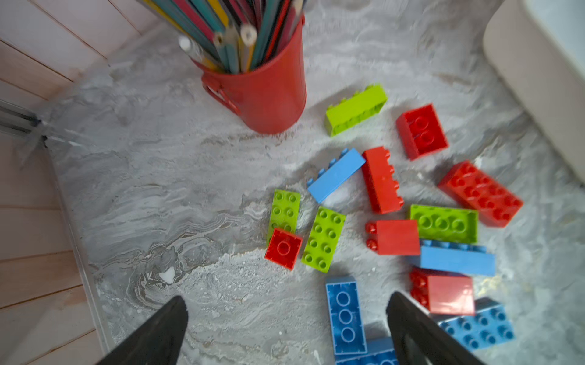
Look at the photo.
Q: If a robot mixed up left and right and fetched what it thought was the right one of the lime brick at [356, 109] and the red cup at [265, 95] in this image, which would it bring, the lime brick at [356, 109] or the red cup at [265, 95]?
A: The red cup.
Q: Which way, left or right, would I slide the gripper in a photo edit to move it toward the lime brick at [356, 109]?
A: Right.
